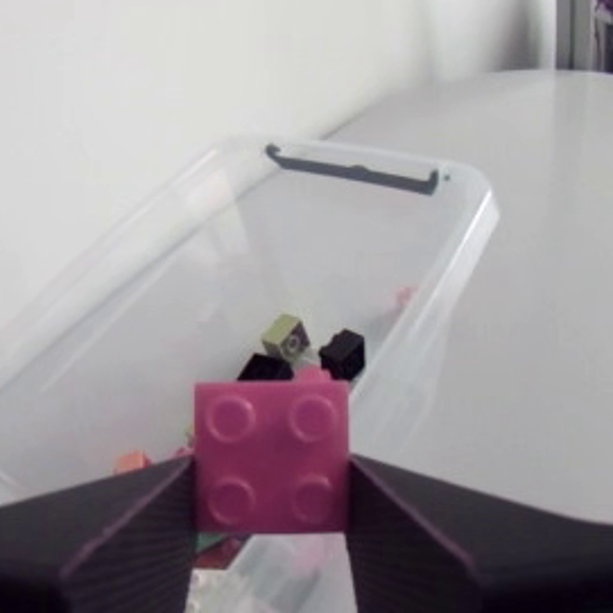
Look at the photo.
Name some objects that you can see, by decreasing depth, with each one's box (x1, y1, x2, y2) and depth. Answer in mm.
light green toy brick: [260, 314, 308, 362]; 399 mm
black toy brick: [238, 353, 294, 380]; 391 mm
black toy brick: [319, 330, 366, 380]; 369 mm

